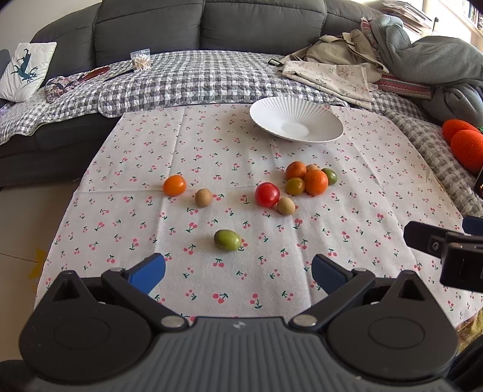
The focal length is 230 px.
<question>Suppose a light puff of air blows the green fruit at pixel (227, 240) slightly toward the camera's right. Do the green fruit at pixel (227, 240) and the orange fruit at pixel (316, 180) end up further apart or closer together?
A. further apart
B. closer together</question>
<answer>B</answer>
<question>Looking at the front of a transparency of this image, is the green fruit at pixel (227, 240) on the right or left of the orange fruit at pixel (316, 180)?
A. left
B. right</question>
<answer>A</answer>
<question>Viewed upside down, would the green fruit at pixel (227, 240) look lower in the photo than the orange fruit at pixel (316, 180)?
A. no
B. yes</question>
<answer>A</answer>
